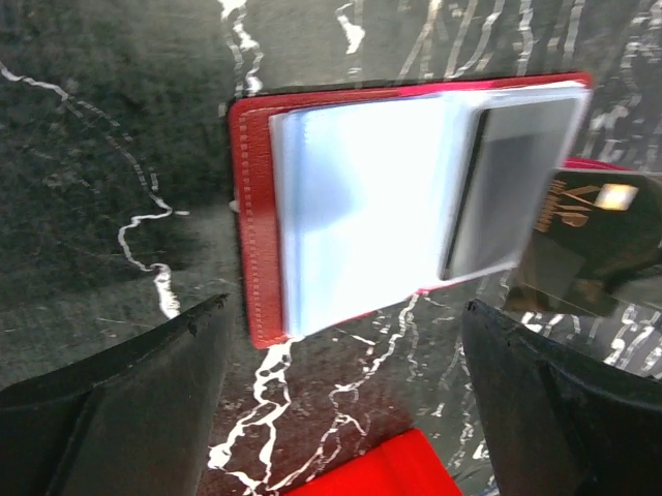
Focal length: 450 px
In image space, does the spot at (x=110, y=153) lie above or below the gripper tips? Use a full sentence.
In the image, the spot at (x=110, y=153) is above the gripper tips.
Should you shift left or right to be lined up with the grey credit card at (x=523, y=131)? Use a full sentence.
To center on the grey credit card at (x=523, y=131), the arm must translate right.
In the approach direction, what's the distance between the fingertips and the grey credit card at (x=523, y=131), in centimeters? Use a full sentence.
Along the gripper's pointing direction, the grey credit card at (x=523, y=131) lies ahead of the fingertips by 7.3cm.
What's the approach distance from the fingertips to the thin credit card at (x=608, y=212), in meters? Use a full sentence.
Ignoring sideways offset, the thin credit card at (x=608, y=212) is ahead of the fingertips along the approach axis by 0.042m.
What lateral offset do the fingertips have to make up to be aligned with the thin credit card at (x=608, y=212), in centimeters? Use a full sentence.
The lateral move that lines the hand up with the thin credit card at (x=608, y=212) is 10.3cm right.
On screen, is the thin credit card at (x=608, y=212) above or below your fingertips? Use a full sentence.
The thin credit card at (x=608, y=212) appears above the fingertips in the shot.
